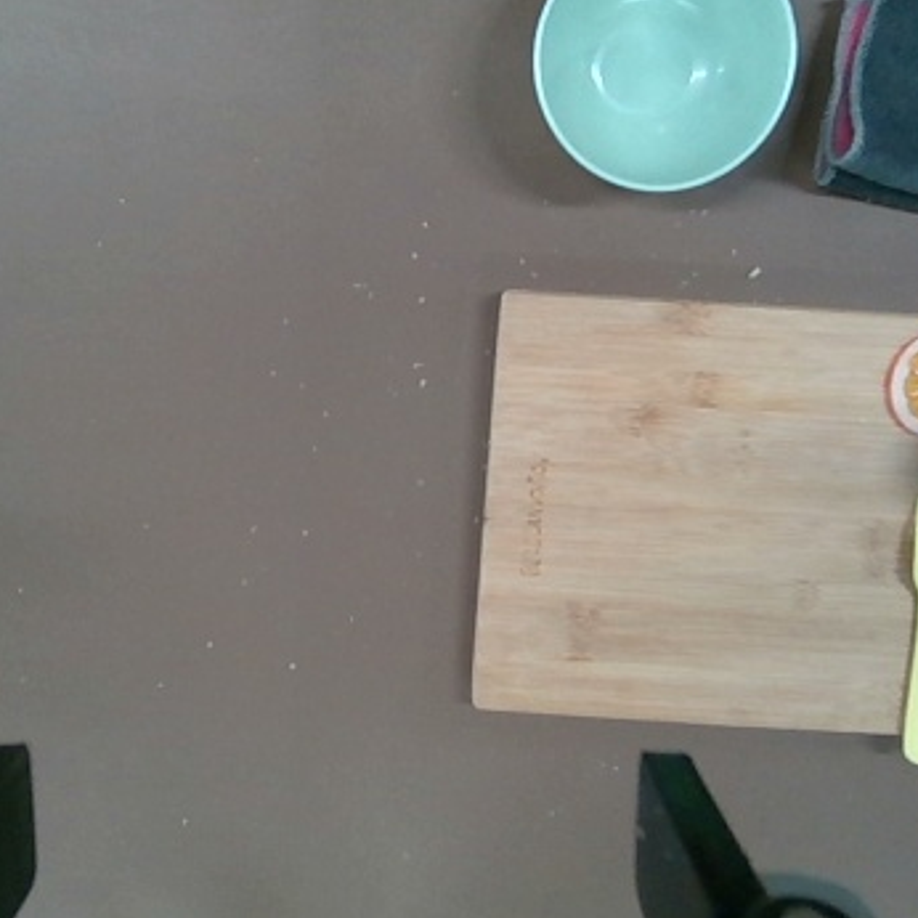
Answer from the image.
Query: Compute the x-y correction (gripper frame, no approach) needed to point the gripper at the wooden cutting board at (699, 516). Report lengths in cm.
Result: The alignment correction needed for the wooden cutting board at (699, 516) in the gripper's own frame is 16.9 centimetres to the right and 4.7 centimetres down.
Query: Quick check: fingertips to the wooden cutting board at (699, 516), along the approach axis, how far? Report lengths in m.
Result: Around 0.387 metres forward.
